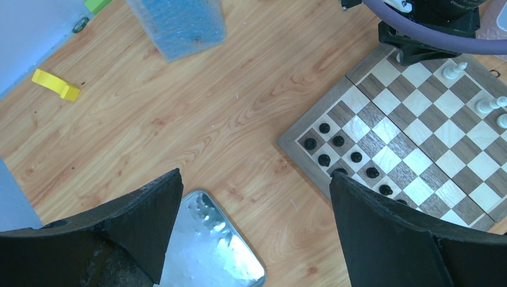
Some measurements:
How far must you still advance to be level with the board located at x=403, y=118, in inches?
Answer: The board located at x=403, y=118: 7.3 inches.
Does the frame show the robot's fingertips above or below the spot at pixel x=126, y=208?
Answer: In the frame, the robot's fingertips are above the spot at pixel x=126, y=208.
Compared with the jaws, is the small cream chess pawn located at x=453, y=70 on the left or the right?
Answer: Right.
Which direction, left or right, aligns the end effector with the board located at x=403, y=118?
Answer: Right.
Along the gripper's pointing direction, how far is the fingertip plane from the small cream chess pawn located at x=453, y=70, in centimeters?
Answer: 22.1 centimeters in the pointing direction.
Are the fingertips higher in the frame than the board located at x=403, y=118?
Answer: No.
